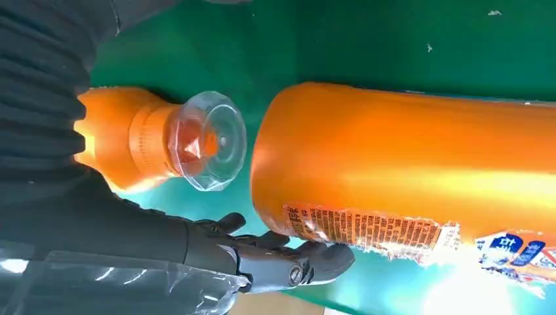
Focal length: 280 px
**Question:** If I'm looking through this camera, how far away is point (364, 169)? Round it. Reply in plain English.
**Answer:** Somewhere near 12 cm.

**Question:** Point to a bottle, then give the depth in centimetres. It may not be in the frame, in which case answer missing.
**Answer:** (407, 171), 11 cm

